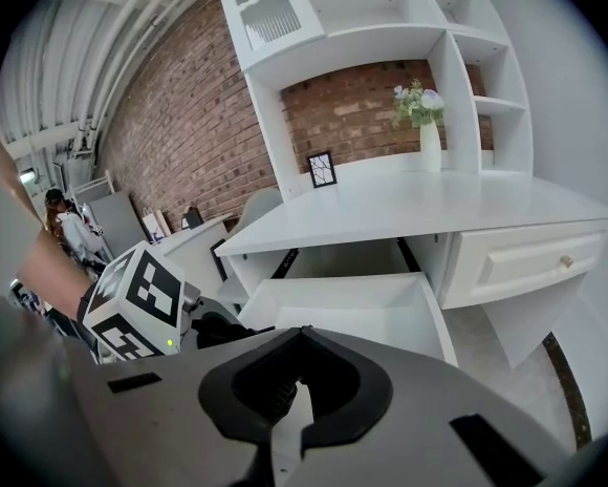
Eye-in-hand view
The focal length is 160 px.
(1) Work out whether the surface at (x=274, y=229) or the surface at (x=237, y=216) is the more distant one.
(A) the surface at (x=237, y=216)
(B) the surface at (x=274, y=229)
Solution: A
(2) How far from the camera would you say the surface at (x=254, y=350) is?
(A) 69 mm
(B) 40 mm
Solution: A
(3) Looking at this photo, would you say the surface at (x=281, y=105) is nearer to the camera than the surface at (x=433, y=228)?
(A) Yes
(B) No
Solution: B
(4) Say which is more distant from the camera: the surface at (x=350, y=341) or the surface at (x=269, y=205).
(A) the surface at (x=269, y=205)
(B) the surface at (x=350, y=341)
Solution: A
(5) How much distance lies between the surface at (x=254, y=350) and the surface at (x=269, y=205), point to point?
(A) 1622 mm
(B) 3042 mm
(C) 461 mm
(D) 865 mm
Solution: D
